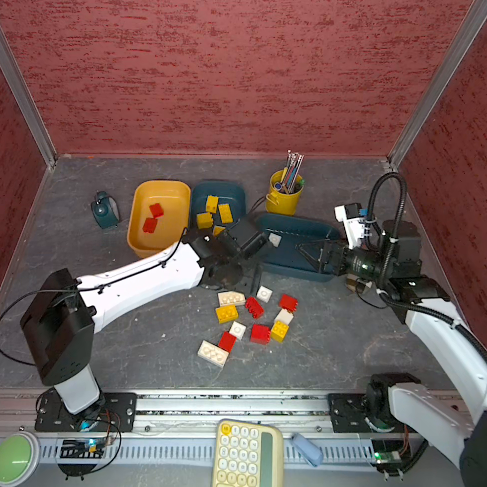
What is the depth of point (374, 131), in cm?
120.9
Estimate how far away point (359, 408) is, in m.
0.754
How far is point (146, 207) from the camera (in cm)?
109.5
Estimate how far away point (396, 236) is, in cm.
62.5
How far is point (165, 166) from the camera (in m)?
1.234
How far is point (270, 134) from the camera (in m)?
1.205
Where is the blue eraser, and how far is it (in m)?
(306, 446), 0.695 m
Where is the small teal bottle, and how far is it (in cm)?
(106, 208), 100.6 cm
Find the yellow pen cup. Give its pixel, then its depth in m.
(283, 198), 1.019 m
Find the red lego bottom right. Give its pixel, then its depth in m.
(258, 334), 0.861 m
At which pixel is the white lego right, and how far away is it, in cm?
(284, 316), 88.3 cm
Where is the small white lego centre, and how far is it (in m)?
(237, 329), 0.863 m
